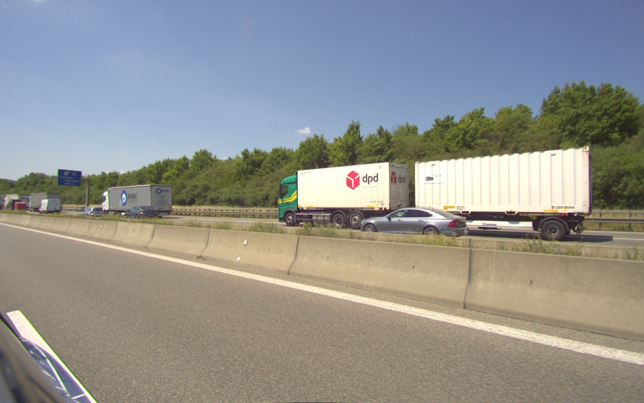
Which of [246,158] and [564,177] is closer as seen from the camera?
[564,177]

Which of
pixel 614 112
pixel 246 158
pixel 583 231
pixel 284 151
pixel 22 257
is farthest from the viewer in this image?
pixel 284 151

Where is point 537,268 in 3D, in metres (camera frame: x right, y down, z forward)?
(2.82, 0.85, 4.28)

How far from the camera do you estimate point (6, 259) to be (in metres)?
9.71

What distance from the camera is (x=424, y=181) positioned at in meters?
18.0

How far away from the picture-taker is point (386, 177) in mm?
19564

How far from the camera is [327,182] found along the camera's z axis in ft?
73.3

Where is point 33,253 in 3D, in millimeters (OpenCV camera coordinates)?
(-9185, 1681, 10847)

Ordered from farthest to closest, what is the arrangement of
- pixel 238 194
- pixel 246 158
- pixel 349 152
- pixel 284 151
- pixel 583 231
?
pixel 284 151
pixel 246 158
pixel 238 194
pixel 349 152
pixel 583 231

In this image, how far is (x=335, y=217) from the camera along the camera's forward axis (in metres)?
22.3

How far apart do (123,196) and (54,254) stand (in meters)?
37.9

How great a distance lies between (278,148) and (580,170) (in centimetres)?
6731

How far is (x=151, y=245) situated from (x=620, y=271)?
1174 cm

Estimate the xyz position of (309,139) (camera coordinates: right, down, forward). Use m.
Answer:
(-1.36, -10.38, 58.87)

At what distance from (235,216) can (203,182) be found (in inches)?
1060

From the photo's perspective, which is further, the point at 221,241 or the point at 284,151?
the point at 284,151

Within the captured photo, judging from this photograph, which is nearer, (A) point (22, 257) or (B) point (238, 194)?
(A) point (22, 257)

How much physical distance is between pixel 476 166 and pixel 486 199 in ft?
5.32

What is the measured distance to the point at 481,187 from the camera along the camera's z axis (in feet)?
52.9

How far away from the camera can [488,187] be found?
627 inches

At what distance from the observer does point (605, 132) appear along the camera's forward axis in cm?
3163

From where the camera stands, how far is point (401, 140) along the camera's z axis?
5198 cm

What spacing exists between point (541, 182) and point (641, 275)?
12.6m
